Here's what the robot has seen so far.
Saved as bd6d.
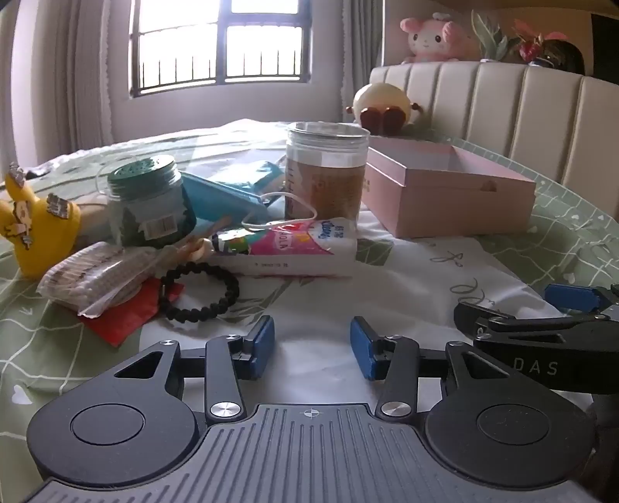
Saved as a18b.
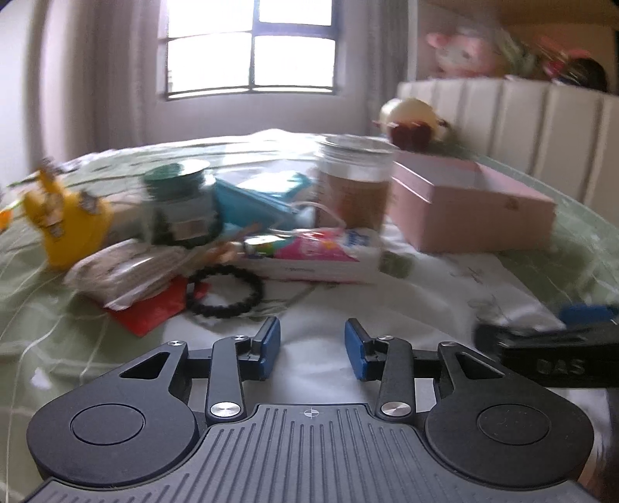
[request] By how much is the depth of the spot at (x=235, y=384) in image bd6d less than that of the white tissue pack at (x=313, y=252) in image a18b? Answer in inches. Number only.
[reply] 5.2
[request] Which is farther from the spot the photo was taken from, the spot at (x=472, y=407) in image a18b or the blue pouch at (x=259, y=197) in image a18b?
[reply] blue pouch at (x=259, y=197) in image a18b
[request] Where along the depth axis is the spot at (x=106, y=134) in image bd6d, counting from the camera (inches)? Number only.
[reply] 62.0
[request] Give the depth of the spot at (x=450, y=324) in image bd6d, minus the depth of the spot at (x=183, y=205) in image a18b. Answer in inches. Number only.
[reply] -2.4
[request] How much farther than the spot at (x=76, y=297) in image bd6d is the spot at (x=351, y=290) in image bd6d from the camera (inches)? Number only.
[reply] 2.5
